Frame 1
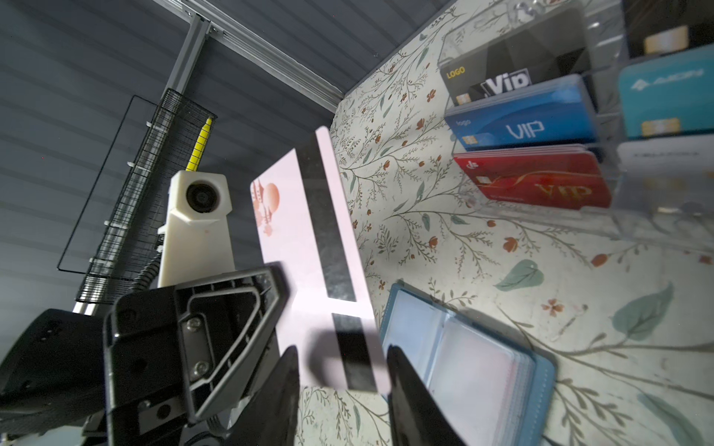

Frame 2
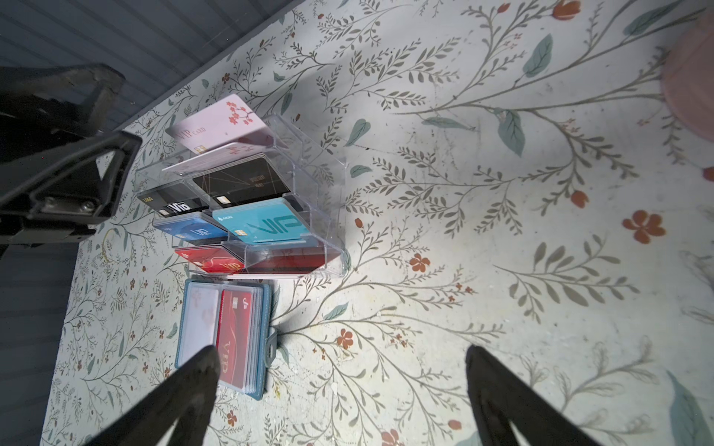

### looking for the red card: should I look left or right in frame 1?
Right

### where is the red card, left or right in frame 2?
Left

